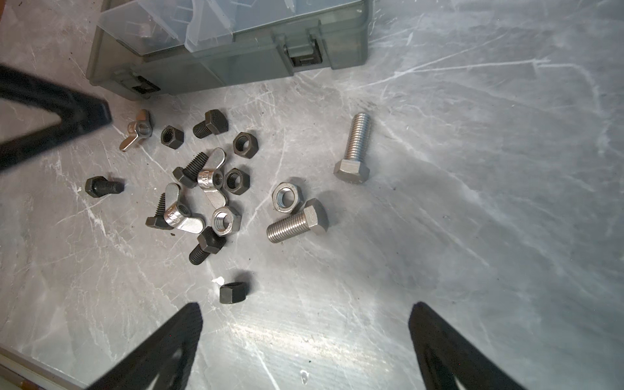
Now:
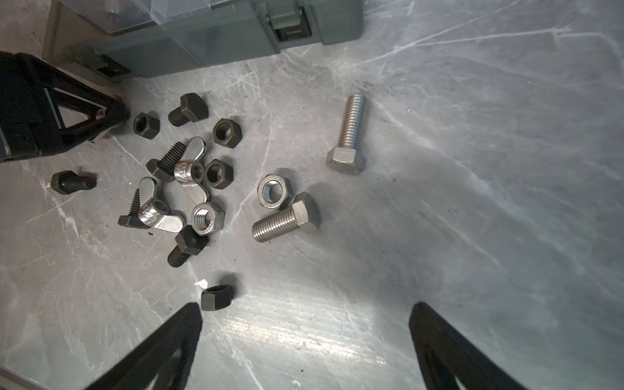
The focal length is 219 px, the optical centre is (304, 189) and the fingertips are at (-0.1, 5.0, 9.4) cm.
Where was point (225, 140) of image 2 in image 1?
[244, 151]
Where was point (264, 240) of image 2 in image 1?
[277, 240]
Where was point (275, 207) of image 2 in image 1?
[287, 211]
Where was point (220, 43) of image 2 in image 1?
[240, 65]
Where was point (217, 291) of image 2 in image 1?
[235, 286]
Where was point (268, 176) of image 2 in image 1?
[282, 184]
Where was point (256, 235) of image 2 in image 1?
[271, 236]
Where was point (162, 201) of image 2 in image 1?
[185, 204]
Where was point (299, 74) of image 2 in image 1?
[311, 95]
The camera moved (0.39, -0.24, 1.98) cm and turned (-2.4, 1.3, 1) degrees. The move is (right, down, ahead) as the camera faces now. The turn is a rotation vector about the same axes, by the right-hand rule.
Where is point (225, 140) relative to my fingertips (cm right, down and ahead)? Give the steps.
Match in image 1: (244, 151)
Lens distortion: small
Without the rotation = (244, 151) rotated by (2.4, -1.3, -1) degrees = (237, 142)
Disparity in x = 237 - 225 = 12 px
Pixels from centre = 237 - 304 = -67 px
Depth = (focal length * move right - pixels from centre * move ahead) / disparity = (219 * 0.39 - (-67) * 1.98) / 12 = (85.41 - (-132.66)) / 12 = 218.07 / 12 = 18.2 cm
Right of the camera ~ -6.6 cm
Down from the camera ~ -3.8 cm
Offset = (right, down, depth) - fingertips = (-6.6, -3.8, 18.2) - (-0.1, 5.0, 9.4) = (-6.5, -8.8, 8.8) cm
Would closing now pinch that exact spot? no
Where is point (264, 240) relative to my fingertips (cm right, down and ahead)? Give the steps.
Match in image 1: (277, 240)
Lens distortion: small
Without the rotation = (277, 240) rotated by (2.4, -1.3, -1) degrees = (273, 231)
Disparity in x = 273 - 264 = 9 px, too small to triangulate
Depth by eye ~ 16.3 cm
Right of the camera ~ -3.0 cm
Down from the camera ~ 3.5 cm
Offset = (right, down, depth) - fingertips = (-3.0, 3.5, 16.3) - (-0.1, 5.0, 9.4) = (-2.9, -1.5, 6.9) cm
Would closing now pinch that exact spot? no
